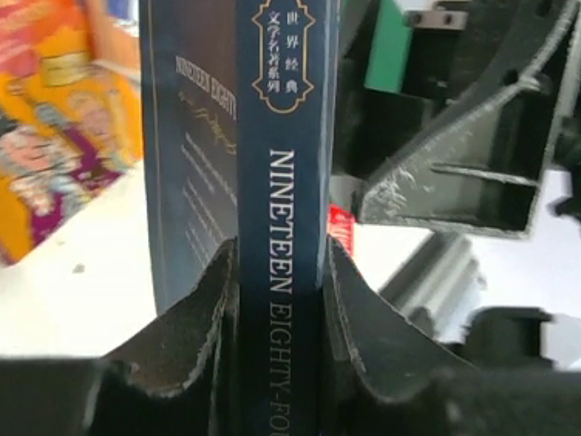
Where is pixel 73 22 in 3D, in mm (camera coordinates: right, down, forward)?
(-130, -117, 354)

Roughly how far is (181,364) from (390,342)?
0.093 feet

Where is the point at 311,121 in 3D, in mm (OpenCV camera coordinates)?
(3, -15, 95)

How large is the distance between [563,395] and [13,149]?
32.5 cm

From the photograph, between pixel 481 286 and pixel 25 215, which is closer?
pixel 25 215

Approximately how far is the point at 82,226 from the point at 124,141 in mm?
56

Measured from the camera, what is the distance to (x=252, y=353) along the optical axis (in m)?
0.111

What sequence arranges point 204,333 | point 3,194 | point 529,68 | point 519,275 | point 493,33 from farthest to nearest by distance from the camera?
point 519,275
point 3,194
point 493,33
point 529,68
point 204,333

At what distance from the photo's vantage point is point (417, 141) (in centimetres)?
22.4

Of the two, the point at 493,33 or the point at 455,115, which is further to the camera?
the point at 493,33

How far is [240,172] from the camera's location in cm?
10.0

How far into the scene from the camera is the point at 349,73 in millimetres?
312

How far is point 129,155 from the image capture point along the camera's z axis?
0.367 meters

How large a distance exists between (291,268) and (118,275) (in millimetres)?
286

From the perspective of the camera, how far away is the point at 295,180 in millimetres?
99

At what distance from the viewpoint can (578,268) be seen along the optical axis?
2.645 ft

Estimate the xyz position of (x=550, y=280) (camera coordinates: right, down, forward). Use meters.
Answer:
(0.355, 0.085, 0.830)

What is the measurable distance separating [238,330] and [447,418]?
2.26 inches

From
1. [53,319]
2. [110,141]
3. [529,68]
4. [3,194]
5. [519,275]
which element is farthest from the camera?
[519,275]

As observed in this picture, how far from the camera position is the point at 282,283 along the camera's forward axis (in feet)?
0.349

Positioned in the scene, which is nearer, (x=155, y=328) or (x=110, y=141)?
(x=155, y=328)

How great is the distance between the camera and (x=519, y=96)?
0.241 metres

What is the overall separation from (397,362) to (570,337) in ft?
1.568
